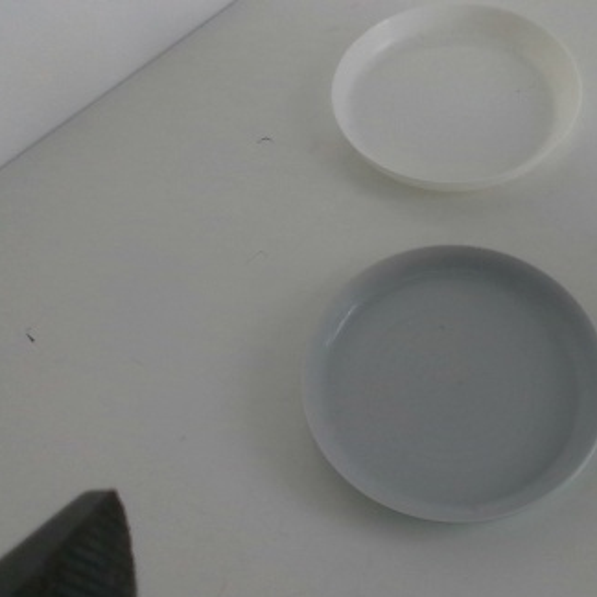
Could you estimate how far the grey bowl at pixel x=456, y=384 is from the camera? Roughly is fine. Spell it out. fifty-two centimetres
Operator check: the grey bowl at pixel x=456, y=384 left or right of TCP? right
